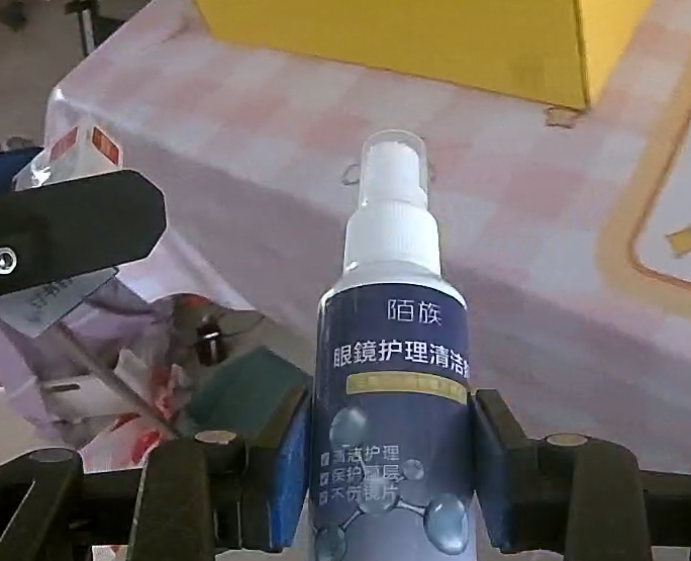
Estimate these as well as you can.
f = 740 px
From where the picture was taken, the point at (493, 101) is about 0.323m away.
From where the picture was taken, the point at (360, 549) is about 0.110m away.
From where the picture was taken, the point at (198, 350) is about 1.237m away.
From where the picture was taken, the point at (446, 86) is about 0.339m away.
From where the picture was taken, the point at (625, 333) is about 0.240m away.
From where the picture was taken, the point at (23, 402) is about 1.076m away.
